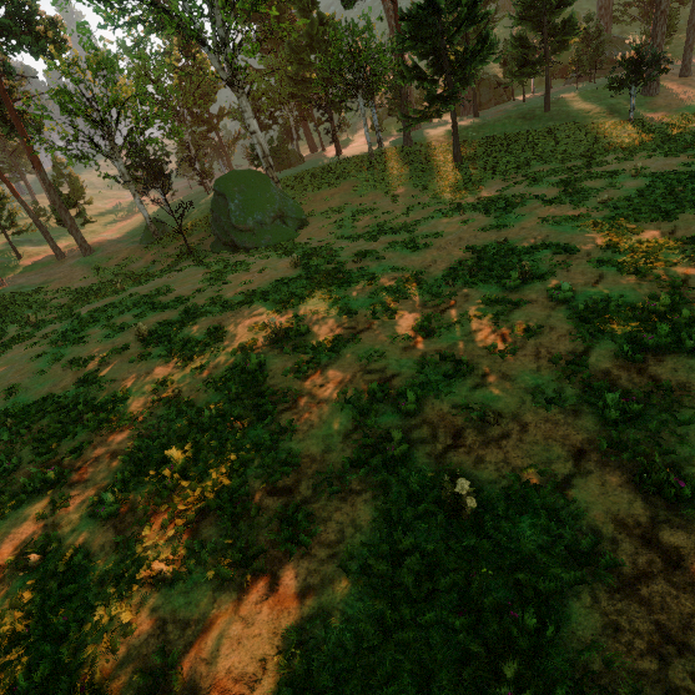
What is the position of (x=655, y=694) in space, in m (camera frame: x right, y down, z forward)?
(3.20, 3.59, 4.43)

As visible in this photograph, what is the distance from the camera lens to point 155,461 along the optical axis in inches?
375

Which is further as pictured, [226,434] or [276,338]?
[276,338]

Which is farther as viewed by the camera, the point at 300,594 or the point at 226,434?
the point at 226,434

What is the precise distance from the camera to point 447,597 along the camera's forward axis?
576cm

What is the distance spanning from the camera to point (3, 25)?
26681mm

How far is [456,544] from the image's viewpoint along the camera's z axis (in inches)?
250

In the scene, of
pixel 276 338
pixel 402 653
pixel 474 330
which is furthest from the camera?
pixel 276 338

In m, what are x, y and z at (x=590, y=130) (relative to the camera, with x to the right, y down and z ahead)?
(18.09, -16.28, 29.53)

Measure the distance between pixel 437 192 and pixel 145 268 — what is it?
22.4 m

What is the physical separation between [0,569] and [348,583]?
6994 millimetres

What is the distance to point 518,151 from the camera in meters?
29.4

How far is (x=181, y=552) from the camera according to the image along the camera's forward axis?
731cm

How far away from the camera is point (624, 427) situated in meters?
7.52

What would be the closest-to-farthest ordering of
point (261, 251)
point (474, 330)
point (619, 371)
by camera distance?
1. point (619, 371)
2. point (474, 330)
3. point (261, 251)

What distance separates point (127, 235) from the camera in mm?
40404

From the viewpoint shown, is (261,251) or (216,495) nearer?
(216,495)

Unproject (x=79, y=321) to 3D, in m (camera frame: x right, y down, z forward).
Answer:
(-13.88, -1.41, 20.18)

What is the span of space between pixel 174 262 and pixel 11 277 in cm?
1840

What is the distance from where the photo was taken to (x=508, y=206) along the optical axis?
2178cm

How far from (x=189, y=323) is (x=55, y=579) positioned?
36.1 ft

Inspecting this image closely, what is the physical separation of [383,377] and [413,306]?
452 centimetres

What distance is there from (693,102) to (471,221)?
2371 centimetres
